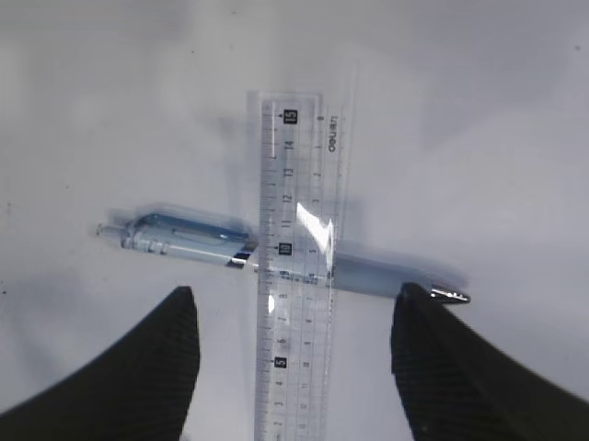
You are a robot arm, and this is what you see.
Prompt: Looking at the wrist camera feed, what's the up/down separation between the ruler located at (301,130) and the gripper's pointing line? In centimetres, please. No need to be exact.
Response: 3 cm up

Prompt: How far is the blue-grey pen displaced sideways from the gripper fingers? In centimetres, please. No need to be exact.
Response: 5 cm to the left

Prompt: Is the blue-grey pen still farther away than 4 cm along the line the tool tip is pointing? Yes or no?
Response: yes

Prompt: What is the remaining forward travel for the fingers to reach the ruler? In centimetres, please. No need to be exact.
Response: 6 cm

